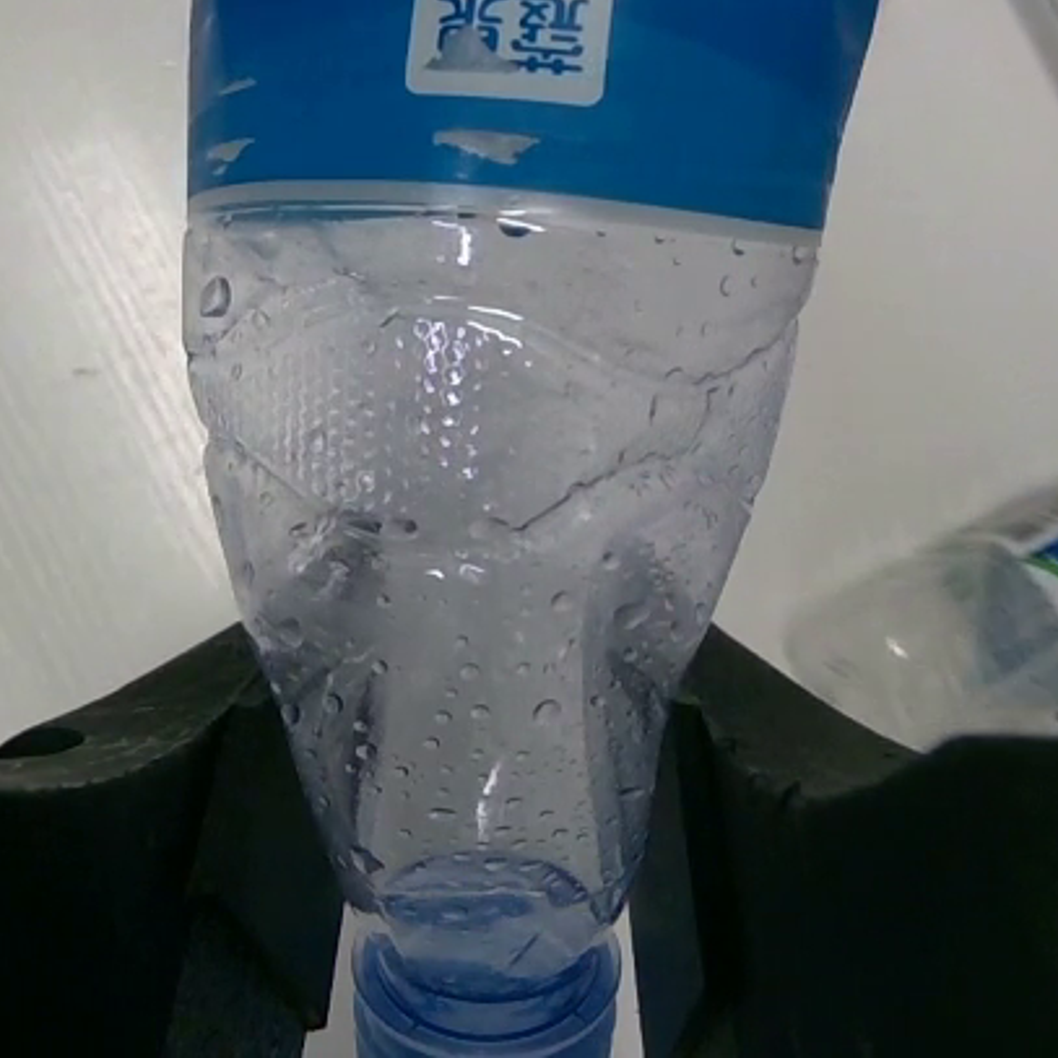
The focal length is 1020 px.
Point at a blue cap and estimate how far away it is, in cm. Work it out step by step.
Location: (401, 1020)
Edges: (357, 995), (614, 995)
Span in pixels = 614 − 357 = 257 px
Actual span ≈ 2.5 cm
Distance = focal length × actual span / span in pixels = 1020 × 2.5 / 257 = 9.9 cm
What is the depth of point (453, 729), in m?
0.09
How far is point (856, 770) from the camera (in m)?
0.07
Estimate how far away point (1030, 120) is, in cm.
45.1
